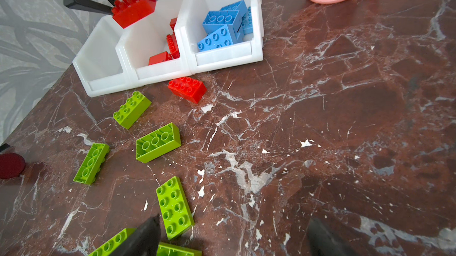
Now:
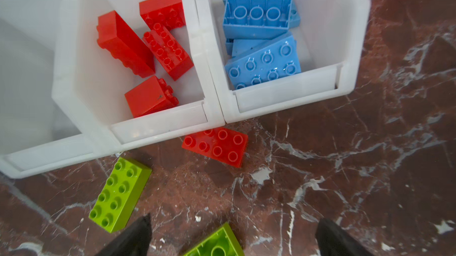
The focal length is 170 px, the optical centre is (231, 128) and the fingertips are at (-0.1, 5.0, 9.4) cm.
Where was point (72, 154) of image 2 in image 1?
[116, 83]
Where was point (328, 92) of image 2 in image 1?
[247, 56]
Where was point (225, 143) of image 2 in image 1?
[188, 84]
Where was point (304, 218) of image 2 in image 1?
[222, 132]
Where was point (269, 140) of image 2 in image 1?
[218, 90]
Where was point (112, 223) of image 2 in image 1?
[121, 119]
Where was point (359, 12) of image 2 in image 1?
[254, 10]
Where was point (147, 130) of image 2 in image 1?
[152, 72]
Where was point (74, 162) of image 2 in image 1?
[115, 89]
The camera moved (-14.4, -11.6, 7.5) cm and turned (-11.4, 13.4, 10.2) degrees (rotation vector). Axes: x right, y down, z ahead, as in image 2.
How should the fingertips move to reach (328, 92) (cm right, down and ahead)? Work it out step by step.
Match in image 1: (247, 56)
Lens distortion: small
With the camera's turn undone = (247, 56) rotated by (11.4, -13.4, -10.2) degrees = (189, 12)
Parallax in x = 189 - 328 = -139 px
Pixels from centre = 189 - 231 = -42 px
Depth = (focal length × move right - pixels from centre × move ahead) / parallax = (170 × (-14.4) - (-42) × 7.5) / (-139) = (-2448 - (-315)) / (-139) = -2133 / (-139) = 15.3 cm
Right of the camera ≈ 8.7 cm
Down from the camera ≈ -3.1 cm
From the fingertips = (right, down, depth) - fingertips = (8.7, -3.1, 15.3) - (-0.1, 5.0, 9.4) = (8.8, -8.1, 5.9) cm
If I closed now, would that point be between the fingertips? no
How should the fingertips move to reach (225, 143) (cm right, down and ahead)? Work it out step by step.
Match in image 1: (188, 84)
Lens distortion: small
With the camera's turn undone = (188, 84) rotated by (11.4, -13.4, -10.2) degrees = (125, 53)
Parallax in x = 125 - 225 = -100 px
Pixels from centre = 125 - 231 = -106 px
Depth = (focal length × move right - pixels from centre × move ahead) / parallax = (170 × (-14.4) - (-106) × 7.5) / (-100) = (-2448 - (-795)) / (-100) = -1653 / (-100) = 16.5 cm
Right of the camera = (x - centre x) × depth / focal length = (225 - 231) × 16.5 / 170 = -0.6 cm
Down from the camera = (y - centre y) × depth / focal length = (143 - 128) × 16.5 / 170 = 1.5 cm
From the fingertips = (right, down, depth) - fingertips = (-0.6, 1.5, 16.5) - (-0.1, 5.0, 9.4) = (-0.5, -3.5, 7.1) cm
If I closed now, would that point be between the fingertips? no
